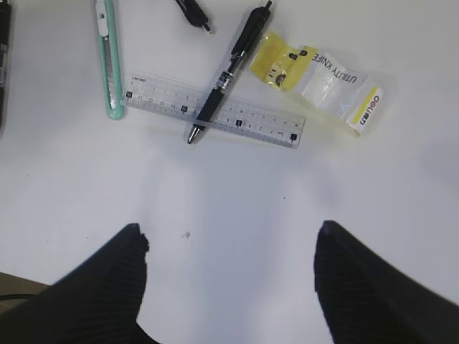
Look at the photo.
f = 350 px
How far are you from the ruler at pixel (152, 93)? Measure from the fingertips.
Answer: Approx. 0.219 m.
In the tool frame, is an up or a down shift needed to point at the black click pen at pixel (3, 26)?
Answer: Up.
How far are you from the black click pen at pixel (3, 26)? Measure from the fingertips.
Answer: Approx. 0.352 m.
